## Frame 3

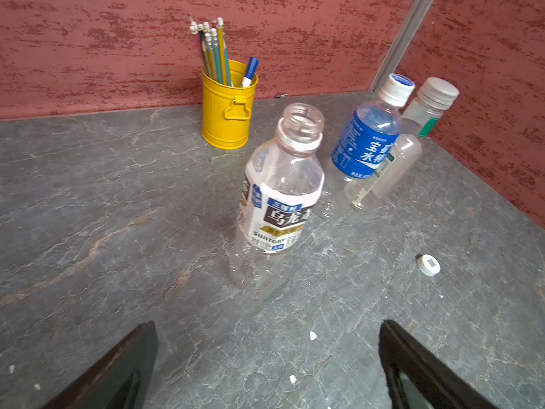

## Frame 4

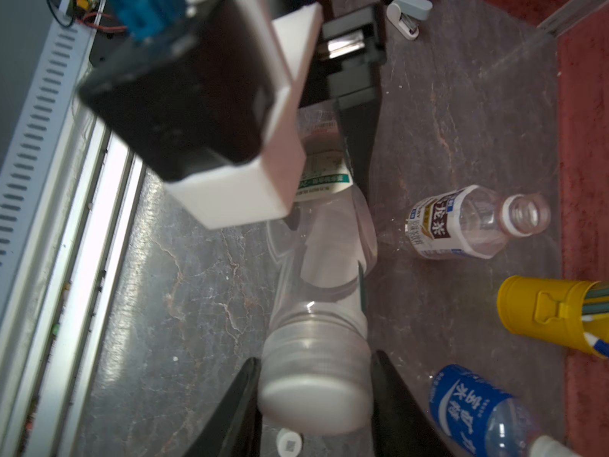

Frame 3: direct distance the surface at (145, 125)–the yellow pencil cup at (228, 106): 174mm
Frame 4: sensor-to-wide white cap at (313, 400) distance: 79mm
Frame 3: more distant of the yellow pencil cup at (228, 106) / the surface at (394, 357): the yellow pencil cup at (228, 106)
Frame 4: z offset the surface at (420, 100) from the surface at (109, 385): 134mm
